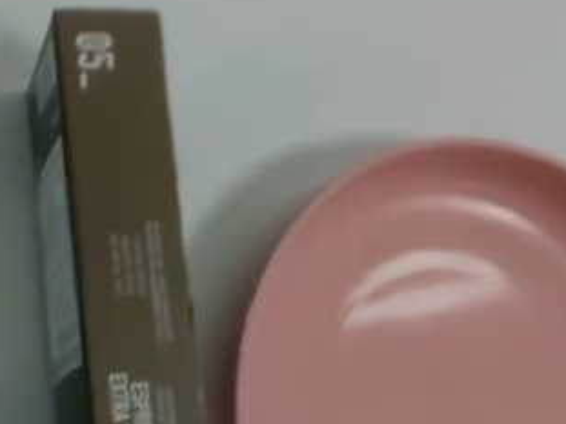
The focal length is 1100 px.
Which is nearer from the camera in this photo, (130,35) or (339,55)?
(130,35)

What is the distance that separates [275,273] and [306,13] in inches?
4.70

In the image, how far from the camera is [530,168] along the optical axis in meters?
0.41

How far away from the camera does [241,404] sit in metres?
0.36

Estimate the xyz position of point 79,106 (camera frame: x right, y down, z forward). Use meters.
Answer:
(-0.059, -0.031, 0.318)

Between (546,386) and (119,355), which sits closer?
(119,355)

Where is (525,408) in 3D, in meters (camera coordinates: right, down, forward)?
(0.087, 0.071, 0.404)

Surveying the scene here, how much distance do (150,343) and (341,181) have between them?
108mm

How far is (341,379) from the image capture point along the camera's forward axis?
0.38 m

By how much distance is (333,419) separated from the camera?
0.38 meters

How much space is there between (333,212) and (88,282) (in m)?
0.12

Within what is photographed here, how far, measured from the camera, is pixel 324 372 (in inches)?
15.00

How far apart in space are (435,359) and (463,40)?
5.73 inches

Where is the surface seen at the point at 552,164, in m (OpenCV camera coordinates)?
(0.098, -0.017, 0.414)

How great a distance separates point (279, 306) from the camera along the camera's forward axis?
38.2cm

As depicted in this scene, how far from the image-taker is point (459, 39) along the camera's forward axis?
1.547 ft

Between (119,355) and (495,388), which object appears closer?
(119,355)

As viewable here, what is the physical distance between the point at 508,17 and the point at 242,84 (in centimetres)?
13.0

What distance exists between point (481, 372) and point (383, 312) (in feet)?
0.14

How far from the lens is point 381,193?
1.316 feet

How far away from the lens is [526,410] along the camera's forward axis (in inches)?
15.92
